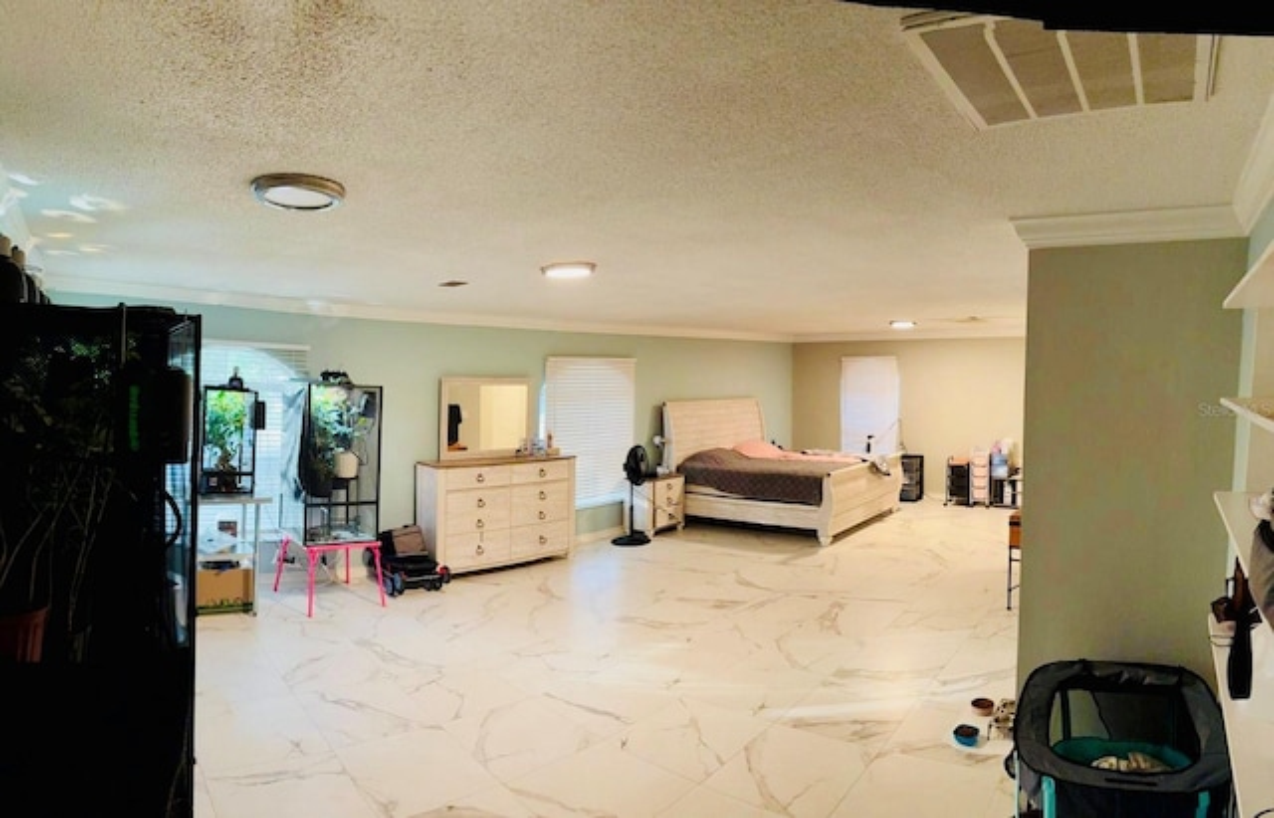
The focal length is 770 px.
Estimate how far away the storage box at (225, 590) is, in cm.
486.7
